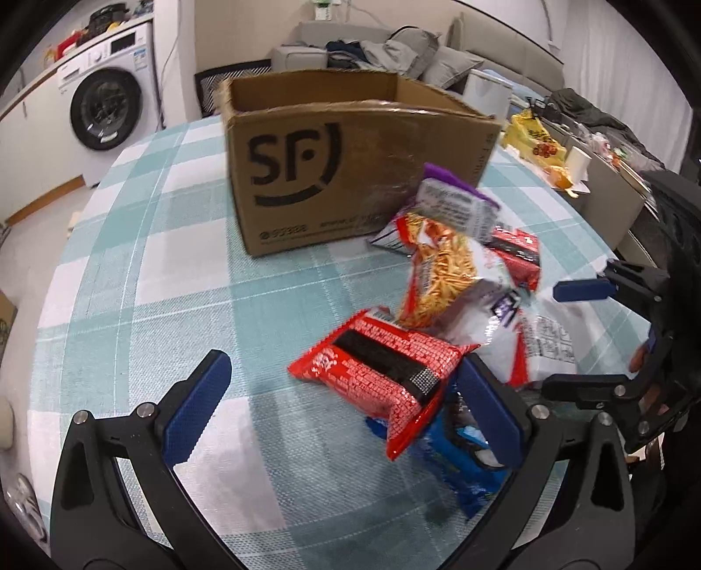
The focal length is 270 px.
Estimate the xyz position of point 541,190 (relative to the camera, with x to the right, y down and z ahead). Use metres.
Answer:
(0.359, -0.152, 0.373)

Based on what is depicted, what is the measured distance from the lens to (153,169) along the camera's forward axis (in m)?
0.33

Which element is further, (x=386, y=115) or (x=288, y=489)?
(x=386, y=115)

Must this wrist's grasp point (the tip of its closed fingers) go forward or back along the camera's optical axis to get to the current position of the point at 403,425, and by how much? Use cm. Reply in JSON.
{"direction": "back", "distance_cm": 2.9}

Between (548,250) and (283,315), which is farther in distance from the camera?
(548,250)

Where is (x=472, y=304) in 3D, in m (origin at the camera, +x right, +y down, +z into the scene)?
(0.077, 0.018, 0.147)

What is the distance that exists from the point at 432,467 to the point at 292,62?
1.68 m

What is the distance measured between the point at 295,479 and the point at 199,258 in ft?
0.65

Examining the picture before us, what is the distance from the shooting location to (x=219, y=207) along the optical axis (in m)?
0.27

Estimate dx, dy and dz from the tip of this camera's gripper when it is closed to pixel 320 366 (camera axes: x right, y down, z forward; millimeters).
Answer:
(-12, 15, 9)

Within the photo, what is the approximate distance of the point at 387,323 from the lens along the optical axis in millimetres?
143

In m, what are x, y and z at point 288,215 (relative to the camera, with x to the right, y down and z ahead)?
(-0.042, -0.046, 0.202)

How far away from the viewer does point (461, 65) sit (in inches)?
59.70

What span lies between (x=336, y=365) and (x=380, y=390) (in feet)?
0.10

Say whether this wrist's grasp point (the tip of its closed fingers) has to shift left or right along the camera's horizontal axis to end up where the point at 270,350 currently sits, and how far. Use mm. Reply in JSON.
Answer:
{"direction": "left", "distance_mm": 48}

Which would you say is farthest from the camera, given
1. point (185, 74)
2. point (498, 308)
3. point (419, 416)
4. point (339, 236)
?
point (185, 74)

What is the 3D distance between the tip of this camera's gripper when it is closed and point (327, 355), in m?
0.02

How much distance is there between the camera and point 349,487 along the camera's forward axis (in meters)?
0.11

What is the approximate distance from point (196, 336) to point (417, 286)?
0.16 meters

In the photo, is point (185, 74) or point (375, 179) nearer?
point (375, 179)

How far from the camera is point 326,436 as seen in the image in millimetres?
134

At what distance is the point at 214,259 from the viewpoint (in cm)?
22.2

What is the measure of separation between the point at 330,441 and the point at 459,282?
0.386 feet

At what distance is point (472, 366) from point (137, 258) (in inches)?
11.51

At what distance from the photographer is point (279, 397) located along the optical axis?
14.7cm

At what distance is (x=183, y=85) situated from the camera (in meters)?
1.20

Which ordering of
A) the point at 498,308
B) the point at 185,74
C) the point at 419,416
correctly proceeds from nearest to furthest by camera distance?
the point at 419,416, the point at 498,308, the point at 185,74
